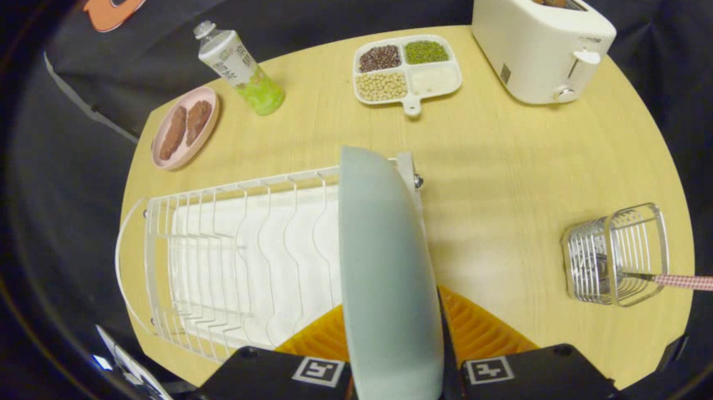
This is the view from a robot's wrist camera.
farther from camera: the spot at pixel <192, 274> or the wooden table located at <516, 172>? the spot at pixel <192, 274>
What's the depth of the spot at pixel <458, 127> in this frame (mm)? about 330 mm
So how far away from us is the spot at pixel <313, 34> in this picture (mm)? about 480 mm
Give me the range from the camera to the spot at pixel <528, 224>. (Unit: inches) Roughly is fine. about 11 in
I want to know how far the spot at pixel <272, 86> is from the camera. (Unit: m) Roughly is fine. about 0.38 m
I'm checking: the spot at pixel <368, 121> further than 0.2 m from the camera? yep
